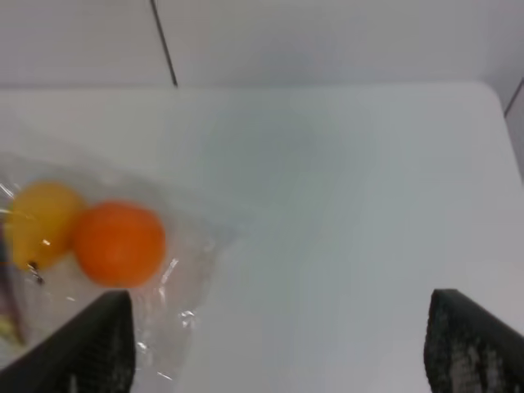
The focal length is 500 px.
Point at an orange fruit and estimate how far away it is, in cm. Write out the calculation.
Position in the image: (119, 237)
Opposite edges: (73, 243), (164, 243)
Size in pixels = 164 - 73 = 91 px
Real size: about 7.7 cm
Distance from the camera = focal length * real size / size in pixels = 500 * 7.7 / 91 = 42.3 cm
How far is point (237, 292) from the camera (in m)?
0.460
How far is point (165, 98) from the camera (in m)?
0.577
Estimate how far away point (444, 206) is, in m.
0.501
